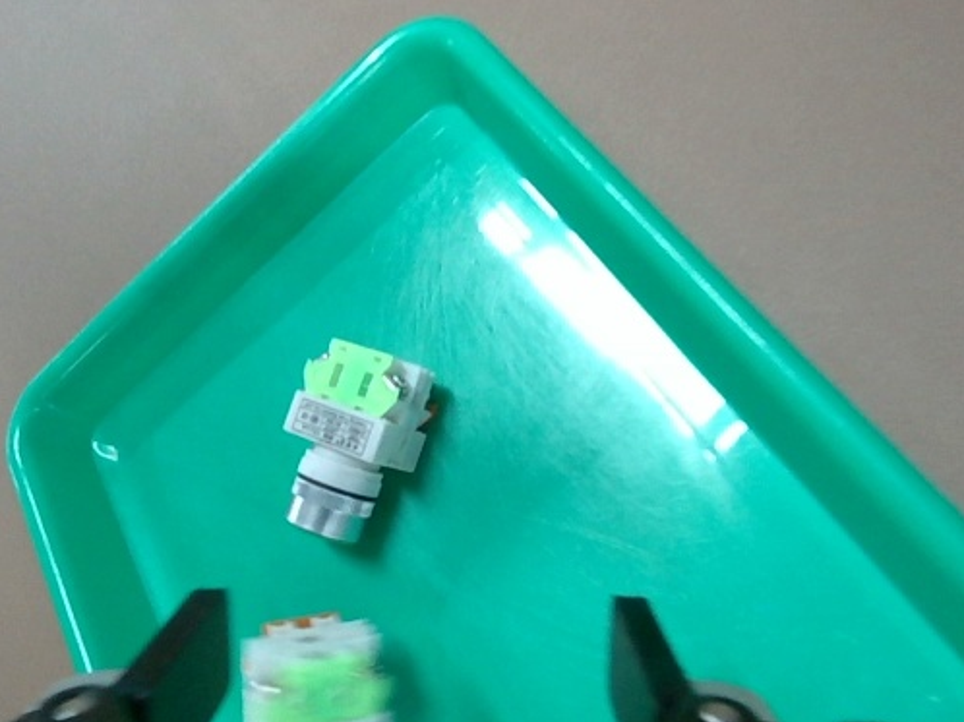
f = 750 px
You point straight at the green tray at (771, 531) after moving 10 cm to the right and 1 cm up.
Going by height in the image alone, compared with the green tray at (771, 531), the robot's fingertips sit lower.
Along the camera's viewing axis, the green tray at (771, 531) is 21 cm out.
